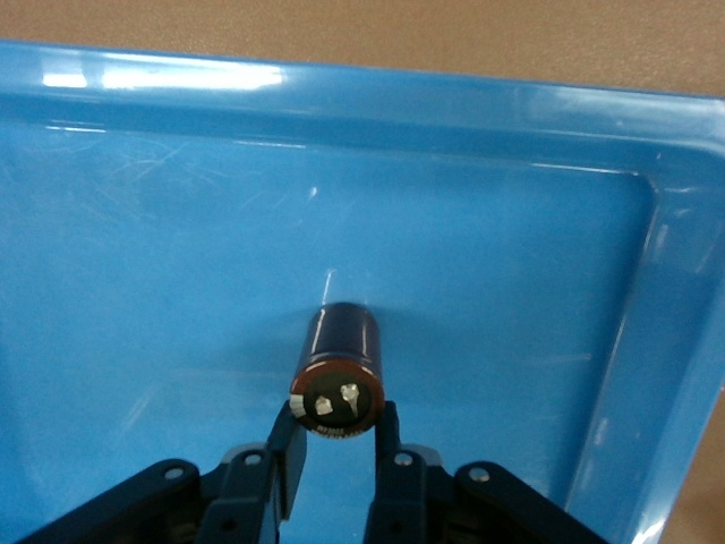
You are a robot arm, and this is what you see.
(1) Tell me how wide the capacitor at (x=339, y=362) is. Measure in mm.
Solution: 27
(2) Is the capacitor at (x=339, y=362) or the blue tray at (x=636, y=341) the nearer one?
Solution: capacitor
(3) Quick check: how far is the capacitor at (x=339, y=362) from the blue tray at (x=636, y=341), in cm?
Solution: 12.5
